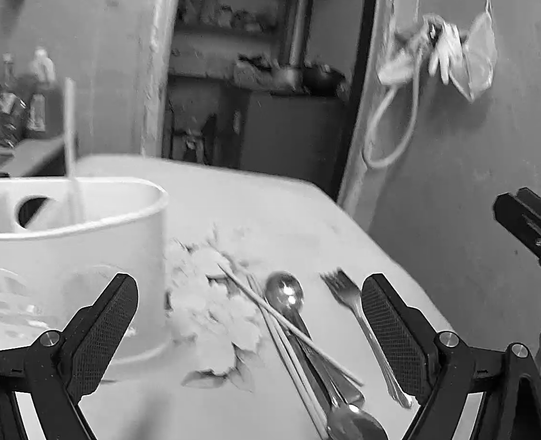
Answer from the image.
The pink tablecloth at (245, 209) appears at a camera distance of 0.43 metres.
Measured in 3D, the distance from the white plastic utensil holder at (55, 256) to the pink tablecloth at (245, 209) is 0.33 metres.
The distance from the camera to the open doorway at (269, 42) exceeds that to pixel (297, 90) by 0.61 metres.
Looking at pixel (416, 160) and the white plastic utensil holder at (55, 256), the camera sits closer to the white plastic utensil holder at (55, 256).
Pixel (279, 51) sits 1.83 metres from the camera.
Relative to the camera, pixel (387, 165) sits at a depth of 1.01 metres.
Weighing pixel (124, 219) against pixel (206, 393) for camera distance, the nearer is pixel (124, 219).
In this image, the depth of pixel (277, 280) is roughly 0.28 metres.
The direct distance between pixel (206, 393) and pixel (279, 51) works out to 2.12 metres.
